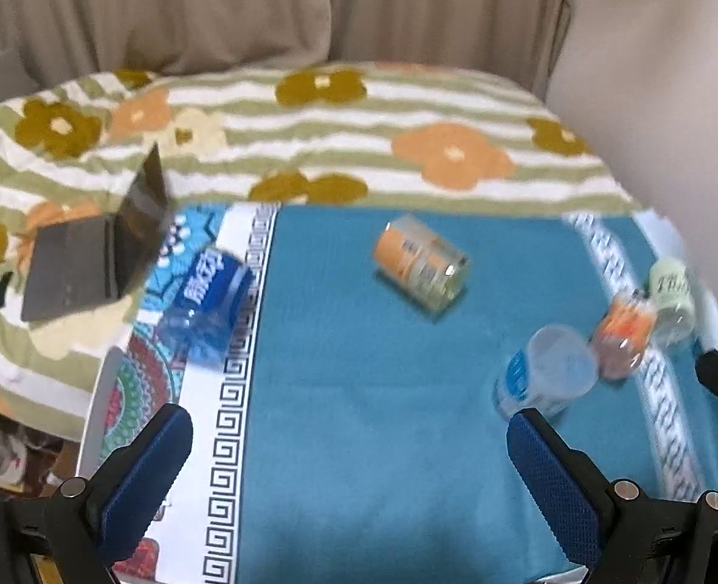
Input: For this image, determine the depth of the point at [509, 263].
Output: roughly 39.3 centimetres
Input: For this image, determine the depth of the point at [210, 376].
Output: roughly 30.1 centimetres
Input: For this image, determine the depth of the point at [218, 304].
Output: roughly 28.4 centimetres
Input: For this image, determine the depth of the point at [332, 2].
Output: roughly 103.0 centimetres
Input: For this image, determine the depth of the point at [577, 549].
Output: roughly 5.9 centimetres
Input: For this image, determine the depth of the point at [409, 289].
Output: roughly 34.0 centimetres
